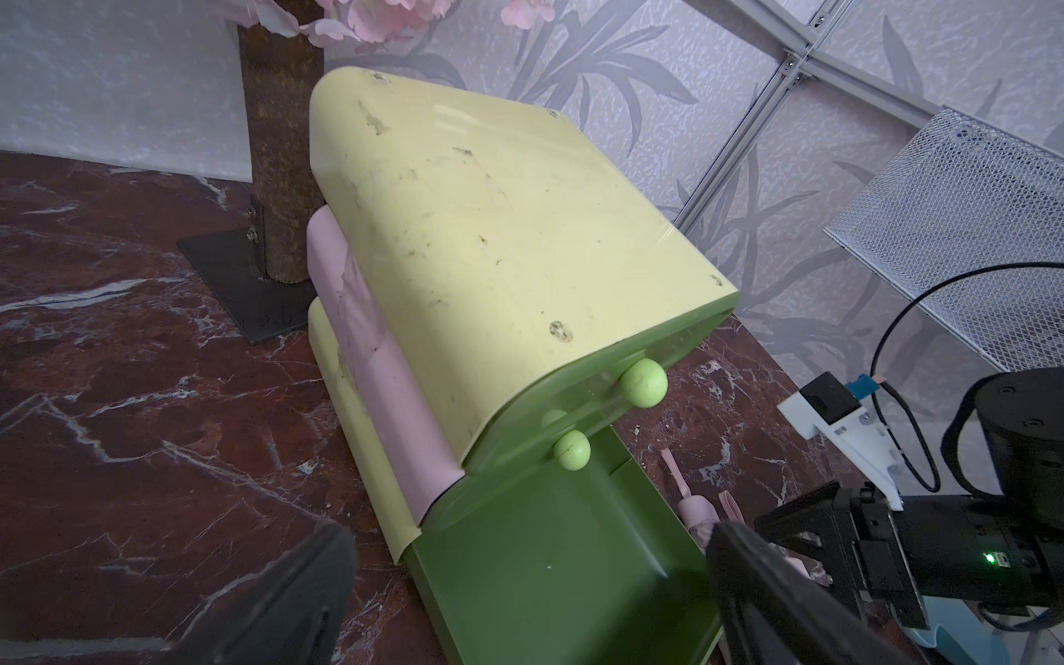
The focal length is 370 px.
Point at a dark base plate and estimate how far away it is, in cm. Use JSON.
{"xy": [264, 303], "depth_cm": 35.0}
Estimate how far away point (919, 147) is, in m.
0.512
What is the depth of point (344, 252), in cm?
21.5
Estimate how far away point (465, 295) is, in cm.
13.6
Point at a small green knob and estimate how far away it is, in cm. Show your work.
Location: (644, 382)
Opposite edges: (628, 399), (662, 369)
Size in pixels = sqrt((662 - 628)^2 + (399 - 369)^2) = 45 px
True size ≈ 2.2 cm
Depth = focal length * true size / size in pixels = 370 * 2.2 / 45 = 18.1 cm
